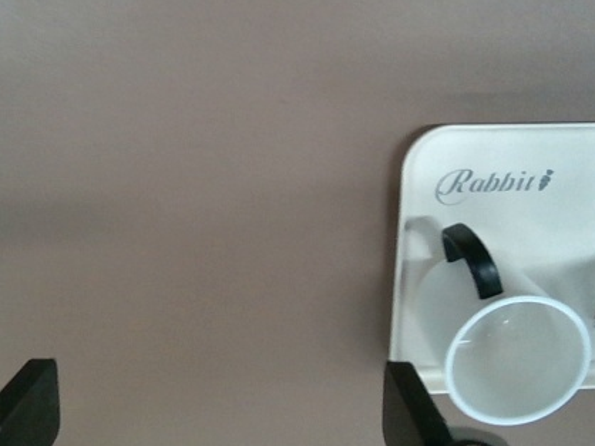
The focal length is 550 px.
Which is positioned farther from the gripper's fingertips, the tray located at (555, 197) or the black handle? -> the tray
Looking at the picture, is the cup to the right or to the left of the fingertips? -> right
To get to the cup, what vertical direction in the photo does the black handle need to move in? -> down
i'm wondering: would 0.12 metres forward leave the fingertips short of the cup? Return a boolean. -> true
